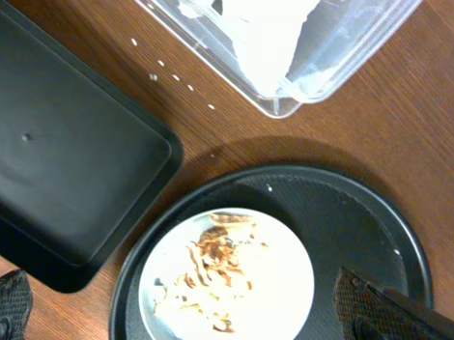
<question>How far left or right of the fingertips is the black tray located at column 17, row 145? Use a full sentence.</question>
<answer>With respect to the gripper tips, the lateral displacement of the black tray located at column 17, row 145 is 16.8cm to the left.</answer>
<question>Quick check: fingertips to the black tray located at column 17, row 145, along the approach axis, how far? Use a full sentence.</question>
<answer>The forward offset of the black tray located at column 17, row 145 from the gripper's fingertips along the tool axis is 22.3cm.</answer>
